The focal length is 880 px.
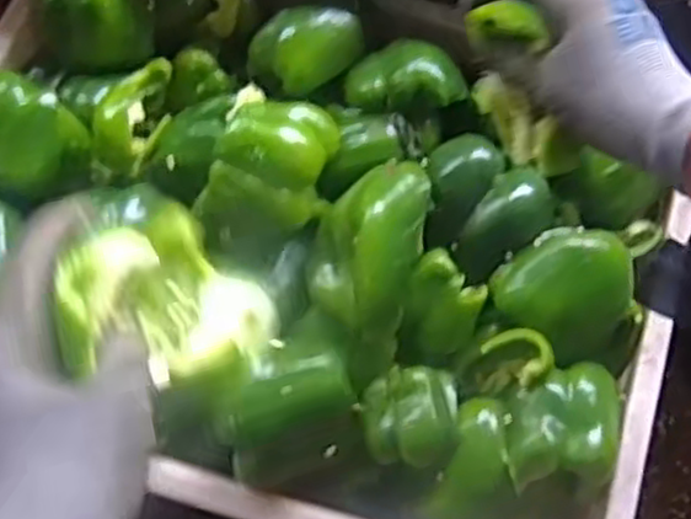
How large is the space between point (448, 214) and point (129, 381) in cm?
27.1

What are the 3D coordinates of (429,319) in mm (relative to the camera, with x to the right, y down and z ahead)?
(52, 36, 541)

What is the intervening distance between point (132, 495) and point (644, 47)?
0.927 ft

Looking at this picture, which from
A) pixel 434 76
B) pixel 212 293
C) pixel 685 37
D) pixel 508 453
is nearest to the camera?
pixel 212 293

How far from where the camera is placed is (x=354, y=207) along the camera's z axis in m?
0.548

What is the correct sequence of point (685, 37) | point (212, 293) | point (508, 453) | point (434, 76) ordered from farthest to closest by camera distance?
point (685, 37), point (434, 76), point (508, 453), point (212, 293)

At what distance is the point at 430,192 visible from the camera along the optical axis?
55.3cm

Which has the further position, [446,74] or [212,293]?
[446,74]

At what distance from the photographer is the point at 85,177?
628mm

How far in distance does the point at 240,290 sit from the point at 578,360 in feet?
0.827

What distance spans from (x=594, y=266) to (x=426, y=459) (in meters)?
0.156

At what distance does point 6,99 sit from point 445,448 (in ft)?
1.164

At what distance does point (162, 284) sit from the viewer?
0.419 metres

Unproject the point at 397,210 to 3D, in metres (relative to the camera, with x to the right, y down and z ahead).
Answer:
(0.032, -0.030, 0.536)

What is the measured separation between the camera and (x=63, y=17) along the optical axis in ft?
2.105

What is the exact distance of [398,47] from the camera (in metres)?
0.602

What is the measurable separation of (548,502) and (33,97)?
422mm

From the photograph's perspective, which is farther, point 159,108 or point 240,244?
point 159,108

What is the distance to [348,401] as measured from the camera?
1.755 ft

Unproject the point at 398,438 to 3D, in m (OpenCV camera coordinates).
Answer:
(0.033, 0.103, 0.528)

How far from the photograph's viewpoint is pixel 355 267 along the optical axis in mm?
529

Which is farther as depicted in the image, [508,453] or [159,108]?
[159,108]

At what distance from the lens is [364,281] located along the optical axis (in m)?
0.528
